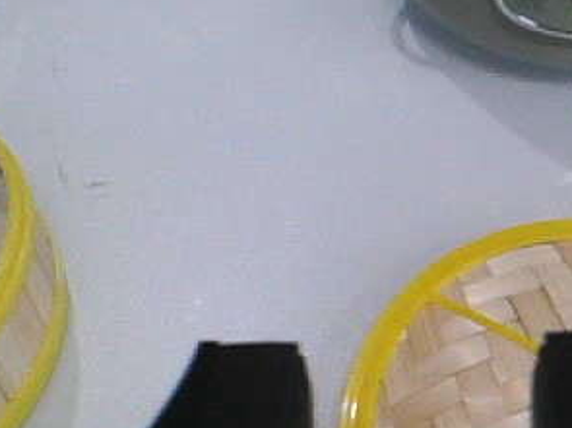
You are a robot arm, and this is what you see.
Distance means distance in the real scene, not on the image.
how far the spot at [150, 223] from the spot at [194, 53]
13.5cm
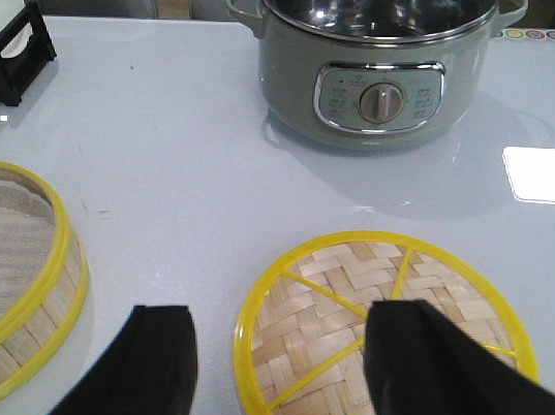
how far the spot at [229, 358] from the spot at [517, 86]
49.4cm
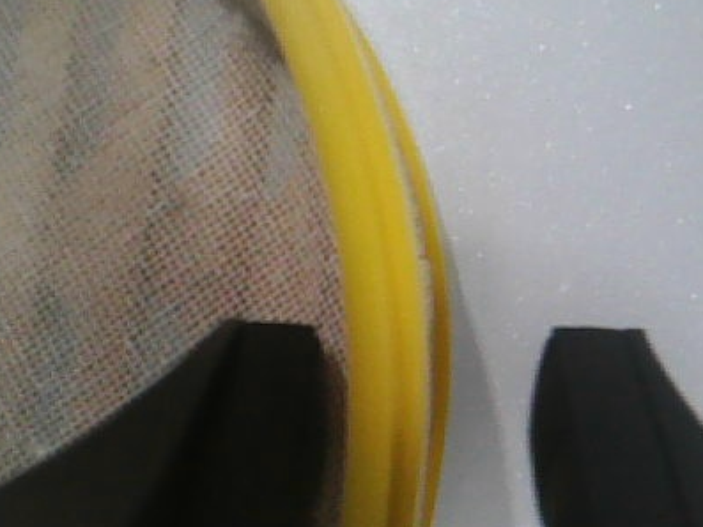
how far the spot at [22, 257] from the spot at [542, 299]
8.8cm
